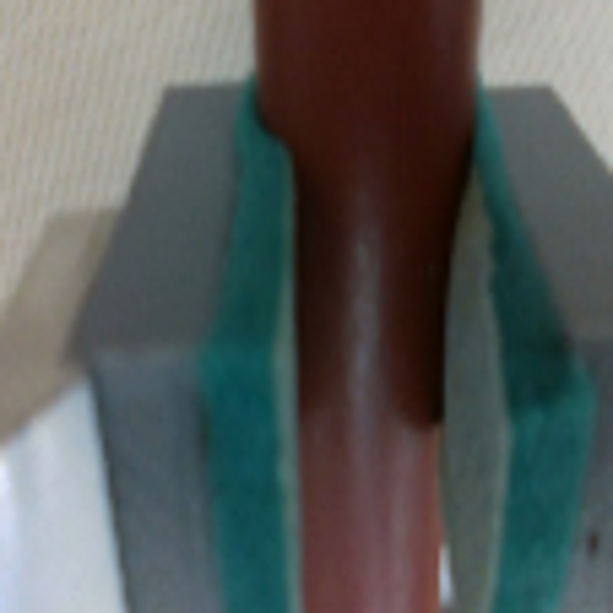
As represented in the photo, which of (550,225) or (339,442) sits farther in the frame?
(339,442)

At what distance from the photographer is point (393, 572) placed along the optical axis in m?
0.094

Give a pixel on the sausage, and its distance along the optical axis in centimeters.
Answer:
(366,246), 7.7 centimeters

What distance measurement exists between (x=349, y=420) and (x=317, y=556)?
0.017 meters

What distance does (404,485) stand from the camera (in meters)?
0.090

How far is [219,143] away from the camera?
0.075 meters

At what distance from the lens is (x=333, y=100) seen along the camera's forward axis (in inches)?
2.82

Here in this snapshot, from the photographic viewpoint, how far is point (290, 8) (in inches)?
2.79

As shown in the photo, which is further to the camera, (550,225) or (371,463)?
(371,463)

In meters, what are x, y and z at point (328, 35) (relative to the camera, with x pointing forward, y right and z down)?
(0.070, 0.002, -0.021)

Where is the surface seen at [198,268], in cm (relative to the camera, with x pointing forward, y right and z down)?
(5.7, -0.9, -0.2)

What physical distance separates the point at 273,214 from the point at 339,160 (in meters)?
0.013

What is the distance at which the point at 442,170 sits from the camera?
0.077 metres

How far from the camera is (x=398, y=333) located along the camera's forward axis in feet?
0.267

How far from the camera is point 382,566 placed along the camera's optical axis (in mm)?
93
